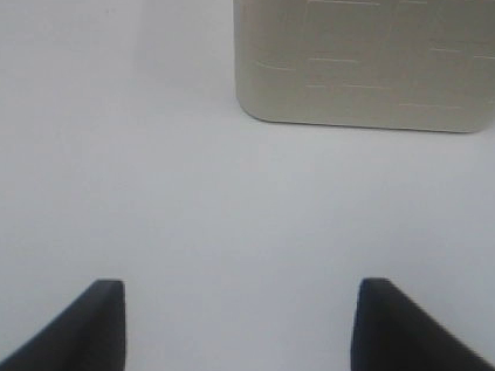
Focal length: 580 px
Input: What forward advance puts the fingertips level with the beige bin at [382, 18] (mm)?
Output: 265 mm
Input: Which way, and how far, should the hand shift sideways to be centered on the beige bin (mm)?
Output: Right 92 mm
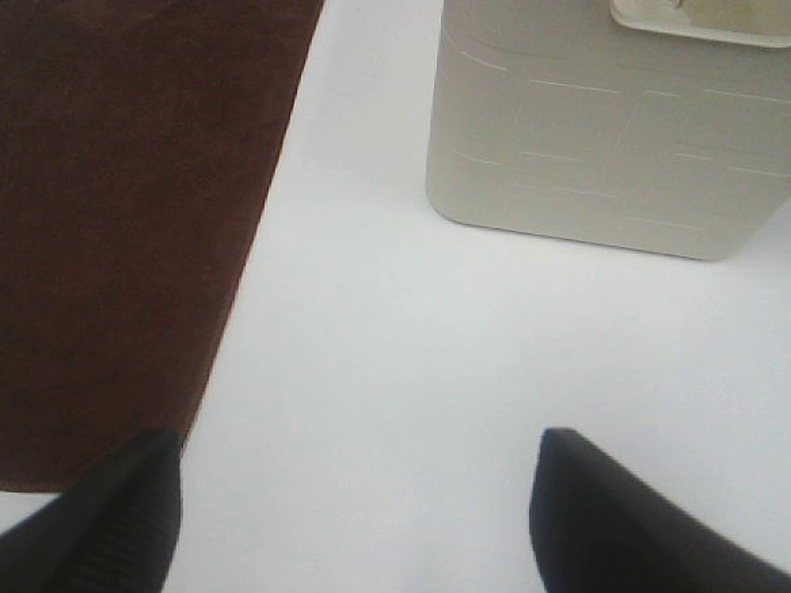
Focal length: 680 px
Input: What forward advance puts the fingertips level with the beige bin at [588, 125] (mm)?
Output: 252 mm
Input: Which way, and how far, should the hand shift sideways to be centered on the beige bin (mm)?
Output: Right 123 mm
